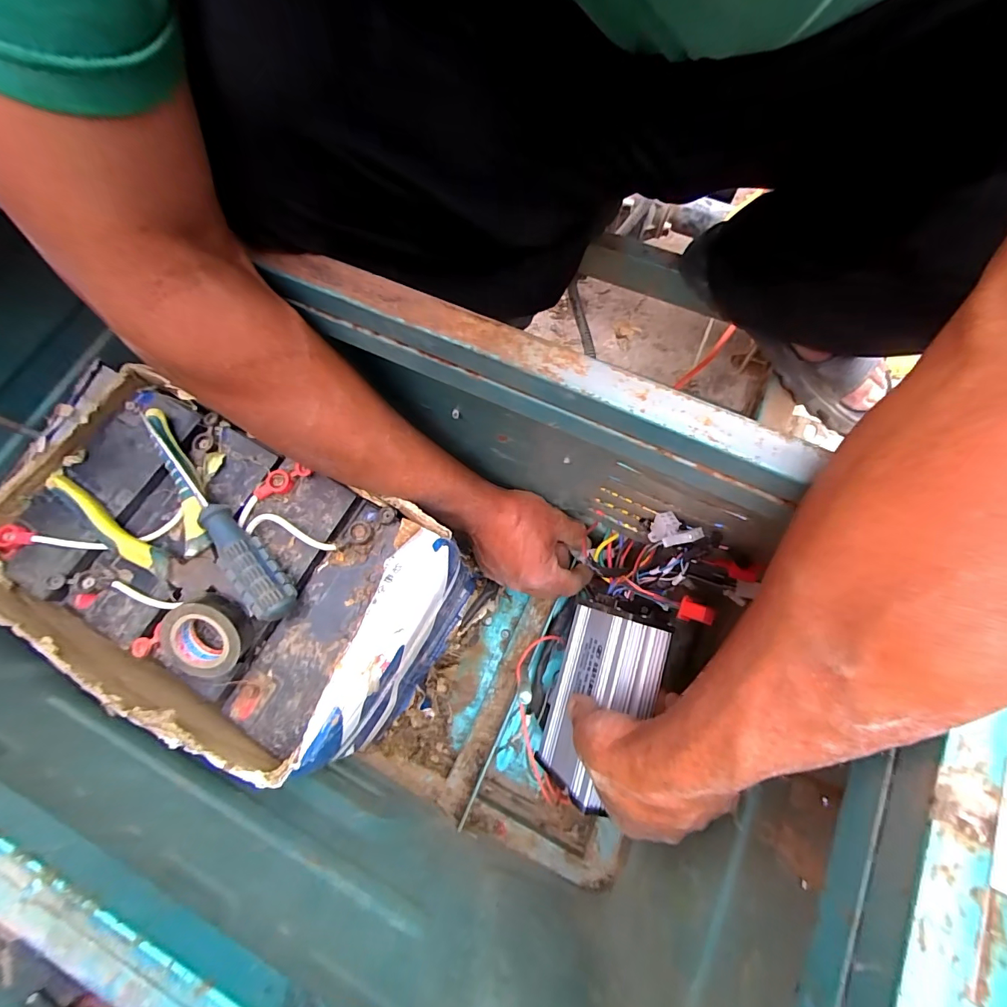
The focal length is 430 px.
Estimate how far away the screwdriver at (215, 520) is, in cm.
31.7
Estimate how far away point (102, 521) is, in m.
0.309
